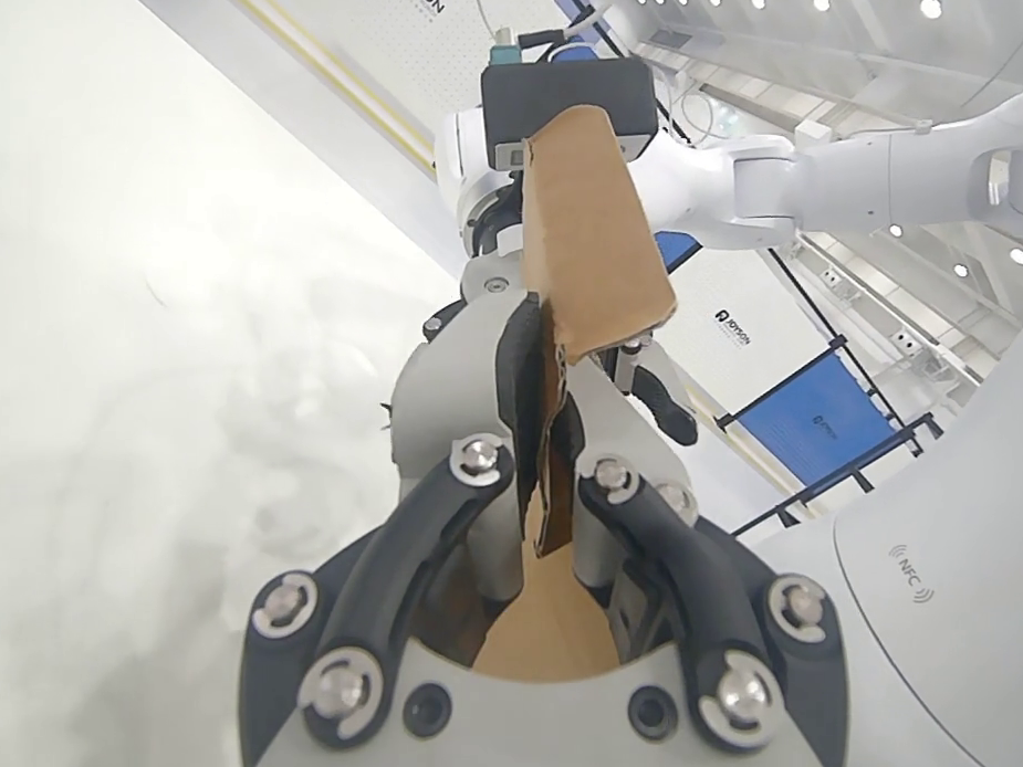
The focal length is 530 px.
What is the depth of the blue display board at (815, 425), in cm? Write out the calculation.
True size: about 76.8 cm
Endpoints: (775, 454), (865, 391)
Size in pixels = sqrt((865 - 775)^2 + (454 - 391)^2) = 110 px
Distance from the camera = focal length * true size / size in pixels = 530 * 76.8 / 110 = 370.0 cm
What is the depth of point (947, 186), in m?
0.43
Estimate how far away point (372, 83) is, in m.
2.71
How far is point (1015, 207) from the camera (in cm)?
41.1
